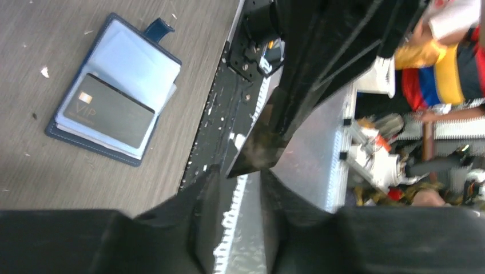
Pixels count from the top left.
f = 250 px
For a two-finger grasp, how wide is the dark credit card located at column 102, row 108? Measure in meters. 0.051 meters
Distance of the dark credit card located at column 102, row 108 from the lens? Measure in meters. 0.270 meters
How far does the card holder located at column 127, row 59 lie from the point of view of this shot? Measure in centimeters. 28.9 centimeters
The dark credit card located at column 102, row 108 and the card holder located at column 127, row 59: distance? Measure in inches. 2.6 inches
